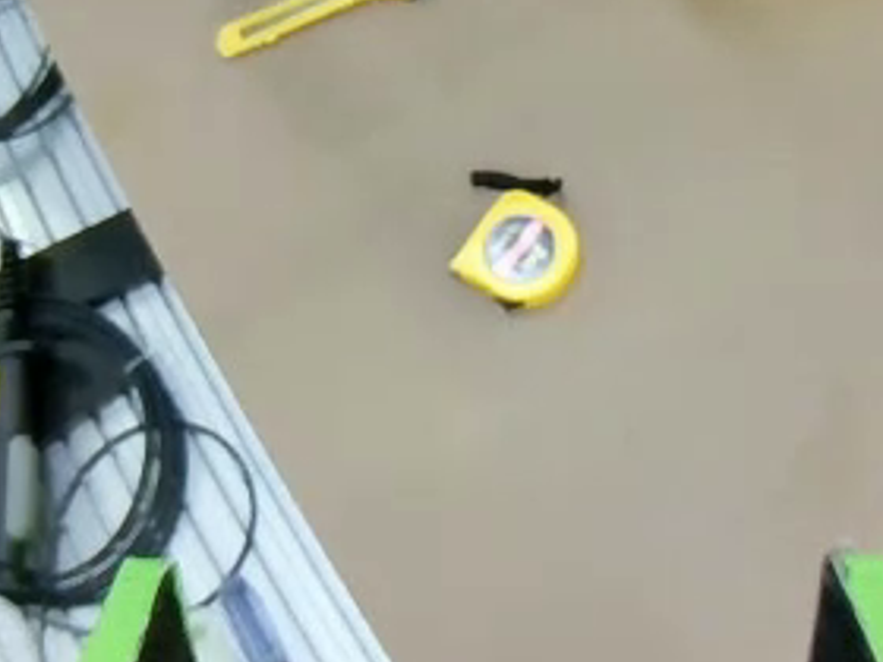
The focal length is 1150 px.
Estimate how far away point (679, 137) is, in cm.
65.2
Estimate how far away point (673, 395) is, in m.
0.600
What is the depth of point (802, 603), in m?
0.551
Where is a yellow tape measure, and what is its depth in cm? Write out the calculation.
Pixel: (525, 253)
Endpoints: (508, 307), (527, 182)
Span in pixels = √((527 - 508)² + (307 - 182)²) = 126 px
Physical span ≈ 7.1 cm
Distance = focal length × physical span / span in pixels = 1150 × 7.1 / 126 = 64.8 cm
